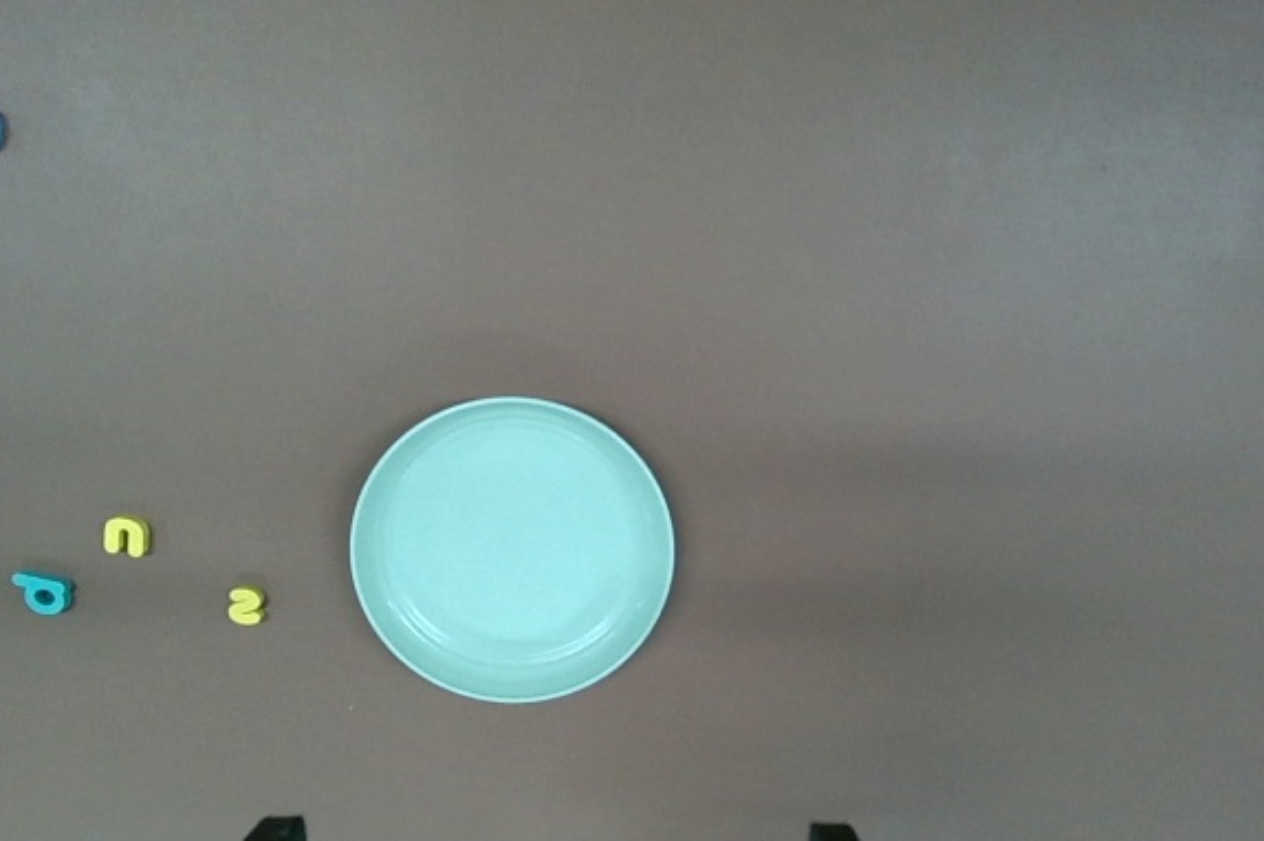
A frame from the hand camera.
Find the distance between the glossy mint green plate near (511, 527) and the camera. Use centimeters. 54.1
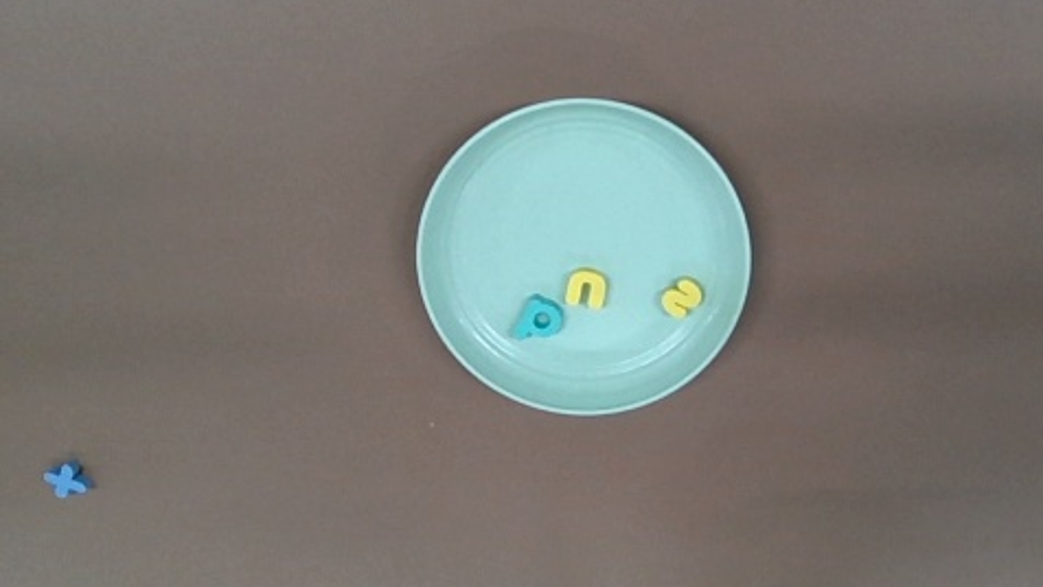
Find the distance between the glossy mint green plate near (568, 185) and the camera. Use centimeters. 50.5
